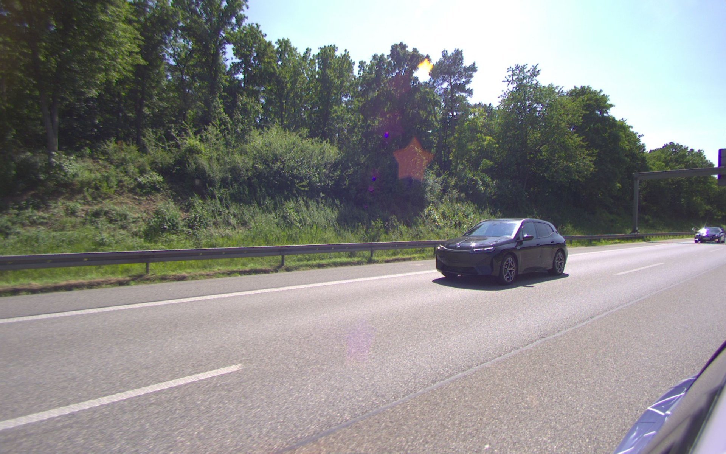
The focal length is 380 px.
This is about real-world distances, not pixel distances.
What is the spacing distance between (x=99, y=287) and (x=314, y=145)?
15.3 metres

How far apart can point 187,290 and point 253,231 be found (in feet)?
25.9

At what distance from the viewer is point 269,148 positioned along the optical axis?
2114 centimetres

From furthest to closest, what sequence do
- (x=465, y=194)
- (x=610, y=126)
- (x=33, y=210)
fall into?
(x=610, y=126) > (x=465, y=194) > (x=33, y=210)

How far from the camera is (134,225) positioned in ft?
46.5

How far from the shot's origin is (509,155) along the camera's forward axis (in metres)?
39.4

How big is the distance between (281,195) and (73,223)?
8708mm

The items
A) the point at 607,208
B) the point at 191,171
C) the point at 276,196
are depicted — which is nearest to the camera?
the point at 191,171

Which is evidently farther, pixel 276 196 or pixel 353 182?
pixel 353 182

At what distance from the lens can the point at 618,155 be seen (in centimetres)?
4743

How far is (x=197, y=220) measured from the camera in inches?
617

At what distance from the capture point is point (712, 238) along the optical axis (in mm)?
34539

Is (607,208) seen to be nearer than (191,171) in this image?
No

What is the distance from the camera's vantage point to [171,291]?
26.7 feet

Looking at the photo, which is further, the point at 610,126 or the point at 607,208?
the point at 607,208

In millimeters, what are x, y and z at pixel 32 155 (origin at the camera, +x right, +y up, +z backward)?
(-11948, 2367, -13774)

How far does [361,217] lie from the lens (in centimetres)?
2076

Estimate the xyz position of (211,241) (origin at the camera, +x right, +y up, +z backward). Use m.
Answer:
(-5.67, -0.72, -14.53)

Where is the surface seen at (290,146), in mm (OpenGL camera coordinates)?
(-3914, 4193, -21630)

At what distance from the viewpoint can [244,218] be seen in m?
17.0

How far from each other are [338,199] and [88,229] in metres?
12.3

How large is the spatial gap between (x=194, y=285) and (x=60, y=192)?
30.4ft

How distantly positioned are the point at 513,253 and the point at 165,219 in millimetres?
12402
